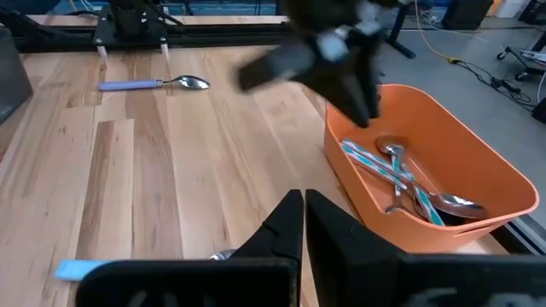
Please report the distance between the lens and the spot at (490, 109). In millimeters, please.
It's about 2275mm away.

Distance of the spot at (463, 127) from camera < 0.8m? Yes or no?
Yes

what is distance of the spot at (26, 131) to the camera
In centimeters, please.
It's about 33.8cm away.

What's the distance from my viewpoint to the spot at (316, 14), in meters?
Close to 0.194m.

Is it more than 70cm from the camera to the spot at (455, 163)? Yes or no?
No

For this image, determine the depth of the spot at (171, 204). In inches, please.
It's roughly 11.3in from the lens.

